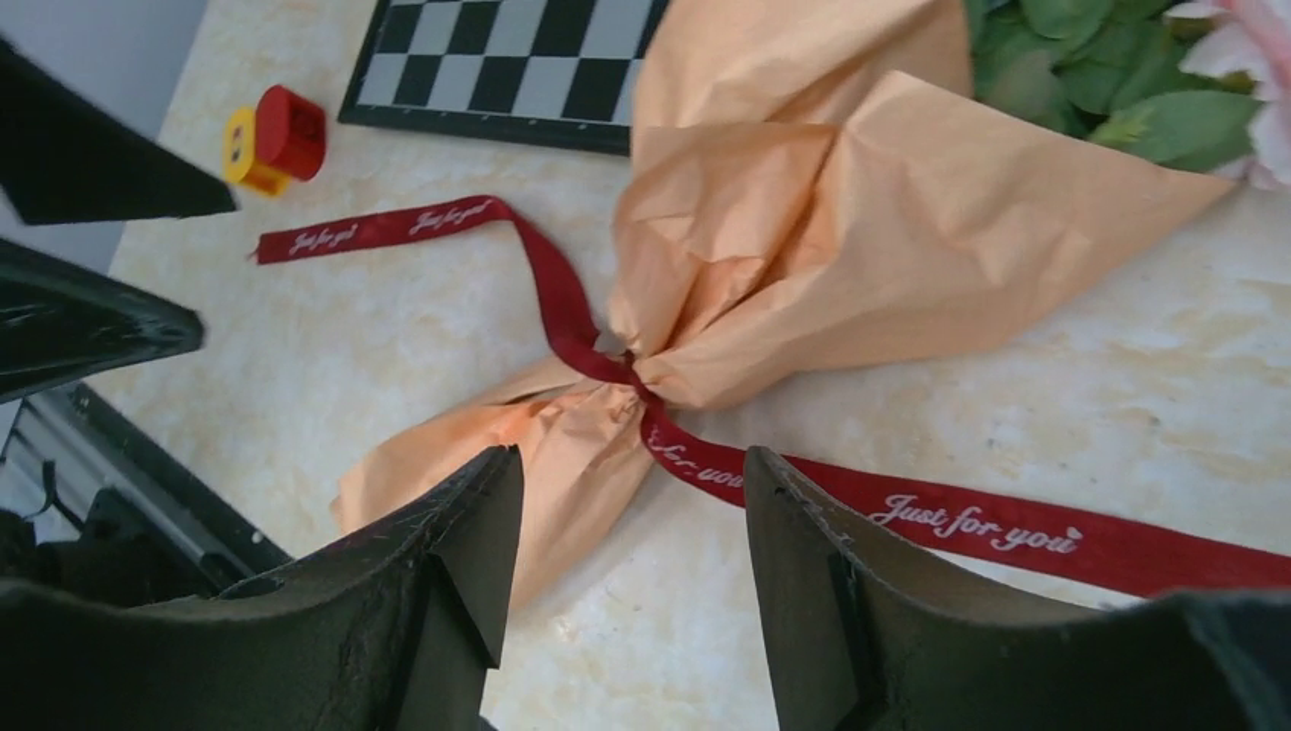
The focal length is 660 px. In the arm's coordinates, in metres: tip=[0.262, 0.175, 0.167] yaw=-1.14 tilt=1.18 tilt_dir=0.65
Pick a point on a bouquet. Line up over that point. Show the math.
Bouquet: at (1150, 76)
Going straight down, the gripper lands at: (802, 498)
Error right in the image ≈ 0.134 m
Error up in the image ≈ 0.127 m
Image right, in the arm's axes = (cos(yaw), sin(yaw)) = (cos(-1.14), sin(-1.14)) = (0.418, -0.909)
Image up, in the arm's axes = (-sin(yaw), cos(yaw)) = (0.909, 0.418)
Move = error right × image right + error up × image up = 0.134 × (0.418, -0.909) + 0.127 × (0.909, 0.418) = (0.171, -0.069) m
Target = tip + move = (0.262, 0.175) + (0.171, -0.069) = (0.433, 0.106) m
Length of the move = √(0.171² + (-0.069)²) = 0.184 m
Lined up already (within 0.02 m)? 0.184 ≥ 0.02, so no
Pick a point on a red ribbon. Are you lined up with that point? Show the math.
Red ribbon: at (1131, 556)
Going straight down, the gripper lands at: (802, 498)
Error right in the image ≈ 0.114 m
Error up in the image ≈ -0.024 m
Image right, in the arm's axes = (cos(yaw), sin(yaw)) = (cos(-1.14), sin(-1.14)) = (0.418, -0.909)
Image up, in the arm's axes = (-sin(yaw), cos(yaw)) = (0.909, 0.418)
Move = error right × image right + error up × image up = 0.114 × (0.418, -0.909) + (-0.024) × (0.909, 0.418) = (0.026, -0.114) m
Target = tip + move = (0.262, 0.175) + (0.026, -0.114) = (0.288, 0.061) m
Length of the move = √(0.026² + (-0.114)²) = 0.117 m
Lined up (within 0.02 m)? 0.117 ≥ 0.02, so no
